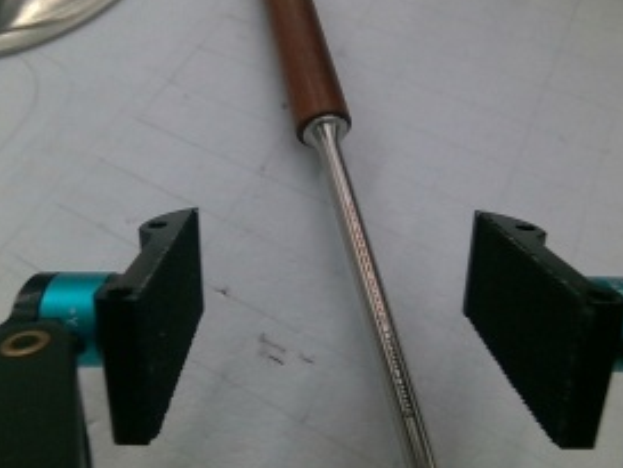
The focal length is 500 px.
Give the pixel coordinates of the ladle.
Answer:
(352,234)

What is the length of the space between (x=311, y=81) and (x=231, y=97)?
35mm

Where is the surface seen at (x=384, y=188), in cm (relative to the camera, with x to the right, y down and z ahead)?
(2.3, -1.4, 15.6)

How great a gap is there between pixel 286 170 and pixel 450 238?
0.179 ft

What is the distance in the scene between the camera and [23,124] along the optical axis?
0.540 feet

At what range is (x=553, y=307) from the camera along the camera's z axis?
76 millimetres

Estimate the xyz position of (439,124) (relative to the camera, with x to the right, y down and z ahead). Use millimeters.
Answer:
(43, -37, 168)

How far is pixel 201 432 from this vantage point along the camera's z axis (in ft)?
0.401

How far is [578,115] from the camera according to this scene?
0.562 feet

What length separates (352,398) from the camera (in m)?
0.127

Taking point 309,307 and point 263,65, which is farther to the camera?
point 263,65

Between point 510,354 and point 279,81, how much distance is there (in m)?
0.125

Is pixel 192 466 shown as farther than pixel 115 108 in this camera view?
No

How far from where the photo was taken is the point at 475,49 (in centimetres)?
18.5

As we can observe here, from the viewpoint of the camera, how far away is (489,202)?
155 mm

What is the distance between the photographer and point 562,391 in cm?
7.5

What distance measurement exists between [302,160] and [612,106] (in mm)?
110

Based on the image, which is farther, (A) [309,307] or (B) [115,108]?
(B) [115,108]
